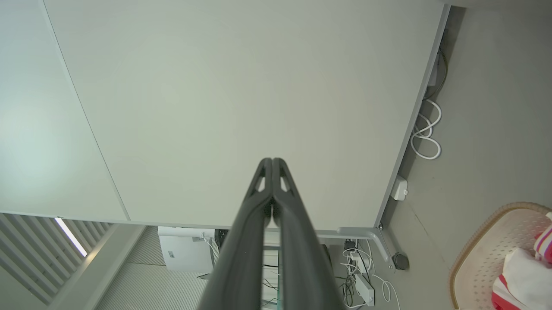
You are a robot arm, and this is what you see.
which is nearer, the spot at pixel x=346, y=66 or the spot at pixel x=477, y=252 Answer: the spot at pixel x=477, y=252
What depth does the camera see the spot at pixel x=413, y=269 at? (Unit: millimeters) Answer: around 794 millimetres
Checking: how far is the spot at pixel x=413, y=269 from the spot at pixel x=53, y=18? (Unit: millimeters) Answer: around 1476 millimetres
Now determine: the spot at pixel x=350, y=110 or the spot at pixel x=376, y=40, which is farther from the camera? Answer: the spot at pixel x=350, y=110
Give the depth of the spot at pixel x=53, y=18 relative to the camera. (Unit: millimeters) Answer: around 574 millimetres
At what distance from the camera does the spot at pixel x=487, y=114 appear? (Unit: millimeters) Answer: around 504 millimetres
